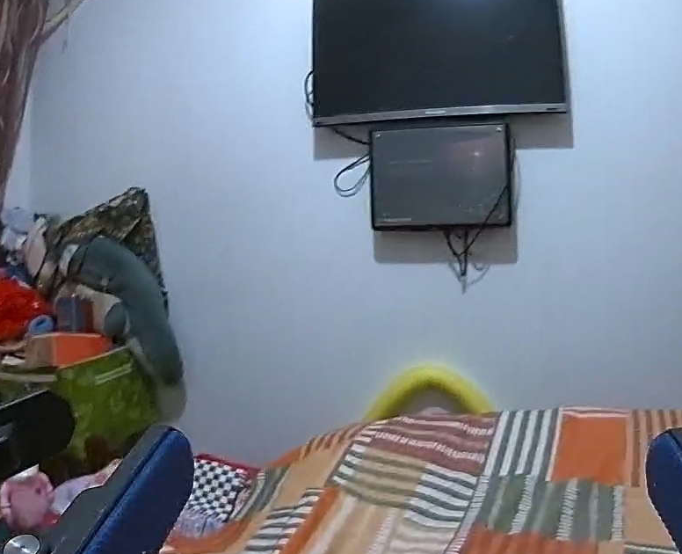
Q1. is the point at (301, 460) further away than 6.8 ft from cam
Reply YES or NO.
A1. NO

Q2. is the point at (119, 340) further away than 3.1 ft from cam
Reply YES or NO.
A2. YES

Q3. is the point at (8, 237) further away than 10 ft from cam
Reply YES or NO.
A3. NO

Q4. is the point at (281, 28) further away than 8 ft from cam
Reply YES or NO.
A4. NO

